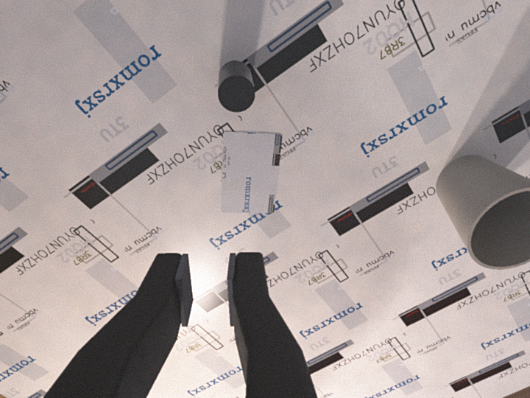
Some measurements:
**Question:** What is the projected distance from the fingertips to the card at (249, 172) along the approach direction?
**Answer:** About 9.2 in

**Question:** Is the separation between the cylinder at (235, 87) and the tool tip below 14 in? (yes/no)
**Answer:** Yes

**Question:** From the wrist camera view, is the cup at (499, 225) on the gripper's left side? (yes/no)
**Answer:** No

